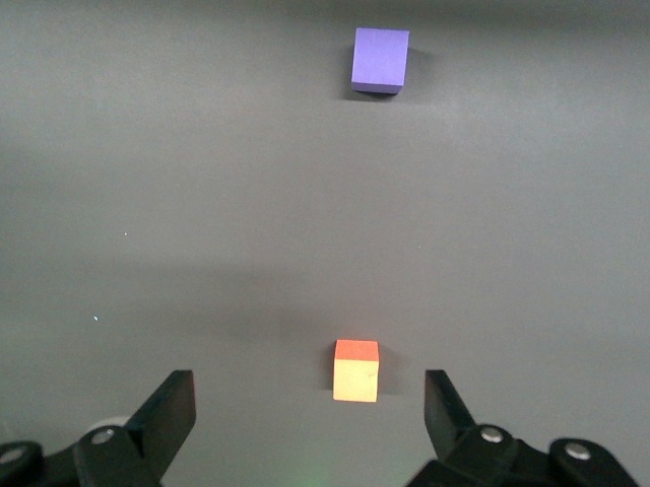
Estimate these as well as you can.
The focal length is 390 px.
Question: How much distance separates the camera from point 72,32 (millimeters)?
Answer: The distance between the lens and point 72,32 is 524mm.

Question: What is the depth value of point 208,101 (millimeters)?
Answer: The estimated depth of point 208,101 from the camera is 529mm.

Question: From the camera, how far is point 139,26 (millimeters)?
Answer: The distance between the lens and point 139,26 is 515mm.

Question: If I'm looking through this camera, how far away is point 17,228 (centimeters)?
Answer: The distance between the lens and point 17,228 is 58.9cm.

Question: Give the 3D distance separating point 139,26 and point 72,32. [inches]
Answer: The distance of point 139,26 from point 72,32 is about 3.7in.

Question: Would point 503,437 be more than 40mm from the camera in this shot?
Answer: Yes

